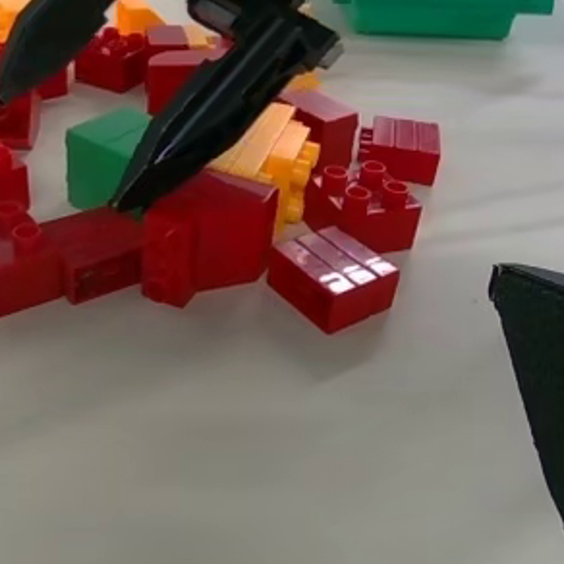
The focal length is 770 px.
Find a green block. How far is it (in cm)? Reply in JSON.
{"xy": [109, 155], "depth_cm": 27.9}
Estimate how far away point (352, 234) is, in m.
0.272
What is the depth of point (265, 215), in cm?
25.0
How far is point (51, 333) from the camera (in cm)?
23.6
